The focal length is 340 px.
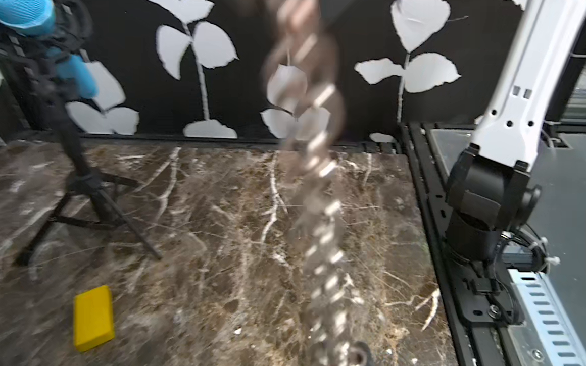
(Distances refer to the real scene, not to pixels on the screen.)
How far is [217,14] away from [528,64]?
501 millimetres

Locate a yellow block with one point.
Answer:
(94, 316)

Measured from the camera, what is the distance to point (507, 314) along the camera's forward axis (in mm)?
353

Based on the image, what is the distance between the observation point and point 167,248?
1.563 feet

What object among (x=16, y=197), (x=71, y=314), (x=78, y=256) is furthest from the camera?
(x=16, y=197)

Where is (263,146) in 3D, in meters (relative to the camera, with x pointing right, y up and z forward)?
(-0.049, 0.065, 0.643)

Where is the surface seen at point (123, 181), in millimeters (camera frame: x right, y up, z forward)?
(-247, 4, 555)

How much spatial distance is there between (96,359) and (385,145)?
51.9 cm

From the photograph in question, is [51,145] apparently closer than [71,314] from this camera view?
No

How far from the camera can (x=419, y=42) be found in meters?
0.579

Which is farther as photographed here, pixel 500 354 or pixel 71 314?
pixel 71 314

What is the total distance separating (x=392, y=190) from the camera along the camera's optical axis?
20.74 inches

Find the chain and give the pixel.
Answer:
(318, 196)

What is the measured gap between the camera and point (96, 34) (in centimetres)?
65.5

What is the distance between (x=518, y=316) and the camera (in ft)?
1.099

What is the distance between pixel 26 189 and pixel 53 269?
0.621ft

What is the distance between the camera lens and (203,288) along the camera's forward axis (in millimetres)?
426

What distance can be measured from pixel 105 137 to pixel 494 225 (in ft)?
2.298

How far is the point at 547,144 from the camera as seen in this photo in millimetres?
597
